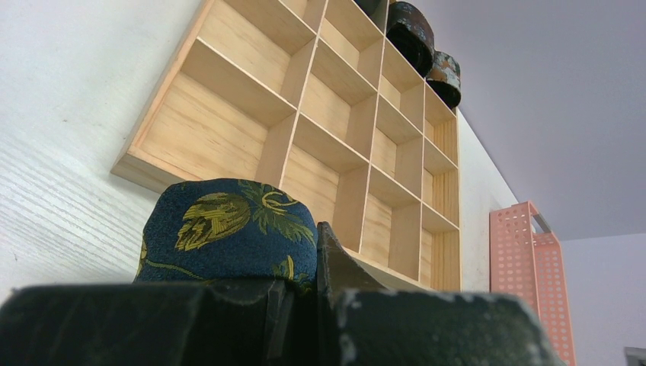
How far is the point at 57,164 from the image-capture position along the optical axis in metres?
0.219

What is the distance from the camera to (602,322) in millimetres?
774

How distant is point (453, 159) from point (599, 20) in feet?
1.074

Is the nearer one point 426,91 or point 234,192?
point 234,192

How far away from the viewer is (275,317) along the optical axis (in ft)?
0.205

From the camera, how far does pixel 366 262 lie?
33.5 centimetres

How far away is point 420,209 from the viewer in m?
0.433

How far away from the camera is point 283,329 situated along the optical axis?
70 mm

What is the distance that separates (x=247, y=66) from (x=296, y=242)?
29.9cm

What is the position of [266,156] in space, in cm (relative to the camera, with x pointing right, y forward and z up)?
(-5.3, 32.2, 3.0)

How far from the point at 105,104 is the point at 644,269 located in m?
1.117

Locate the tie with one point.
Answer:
(228, 229)

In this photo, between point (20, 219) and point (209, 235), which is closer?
point (209, 235)

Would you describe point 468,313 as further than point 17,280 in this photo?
No

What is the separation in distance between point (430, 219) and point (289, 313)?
0.437 m

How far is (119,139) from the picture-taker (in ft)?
0.815

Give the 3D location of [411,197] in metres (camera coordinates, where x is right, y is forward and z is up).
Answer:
(0.119, 0.432, -0.014)

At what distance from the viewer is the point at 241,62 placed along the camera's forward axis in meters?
0.343
